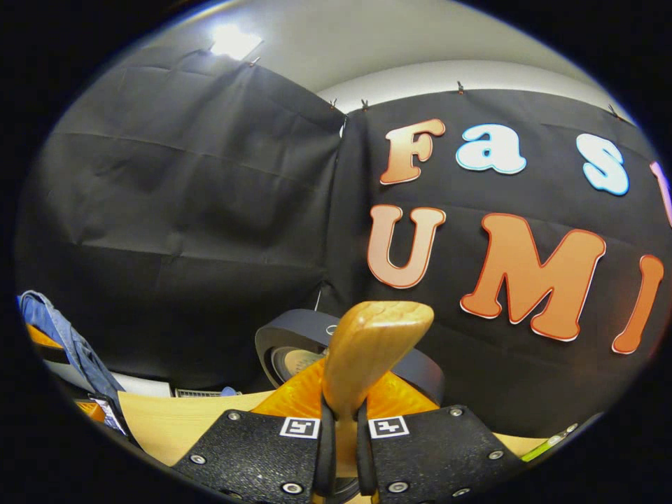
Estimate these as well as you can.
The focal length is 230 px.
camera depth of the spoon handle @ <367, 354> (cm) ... 7.3
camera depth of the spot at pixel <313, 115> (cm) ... 96.6
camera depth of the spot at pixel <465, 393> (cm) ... 44.1
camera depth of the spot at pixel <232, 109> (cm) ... 64.1
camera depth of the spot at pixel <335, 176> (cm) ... 104.4
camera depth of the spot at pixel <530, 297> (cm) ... 38.7
